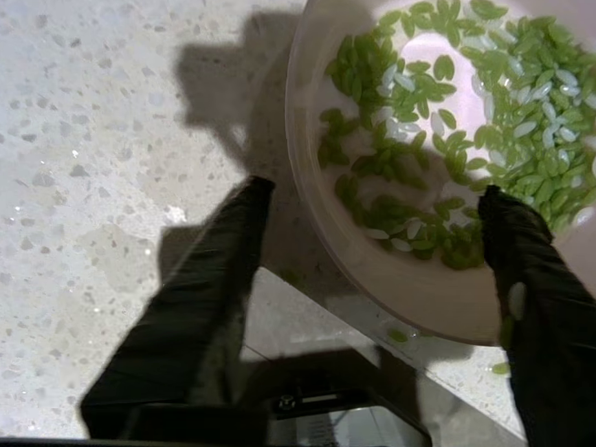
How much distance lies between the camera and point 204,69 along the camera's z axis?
15.5cm

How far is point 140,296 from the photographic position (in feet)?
0.527

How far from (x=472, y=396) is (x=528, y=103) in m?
0.129

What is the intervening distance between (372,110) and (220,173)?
61 mm

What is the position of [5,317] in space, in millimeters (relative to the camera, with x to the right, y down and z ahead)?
(-103, 33, 156)

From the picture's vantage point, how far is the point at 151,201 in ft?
0.517

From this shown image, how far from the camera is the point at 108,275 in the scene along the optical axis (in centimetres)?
15.8

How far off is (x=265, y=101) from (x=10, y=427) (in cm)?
15.2

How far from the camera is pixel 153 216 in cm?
15.8

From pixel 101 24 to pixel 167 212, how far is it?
0.067 meters

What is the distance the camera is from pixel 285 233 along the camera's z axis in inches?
6.51

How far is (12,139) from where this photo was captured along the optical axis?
15.0cm

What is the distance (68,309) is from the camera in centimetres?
15.8

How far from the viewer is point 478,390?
18.4 centimetres

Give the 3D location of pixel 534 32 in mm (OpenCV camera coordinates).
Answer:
(91, -74, 157)

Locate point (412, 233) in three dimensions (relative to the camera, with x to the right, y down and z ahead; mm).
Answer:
(45, 4, 160)

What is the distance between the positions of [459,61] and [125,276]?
0.150 m

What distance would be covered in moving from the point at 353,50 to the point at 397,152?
0.040 meters
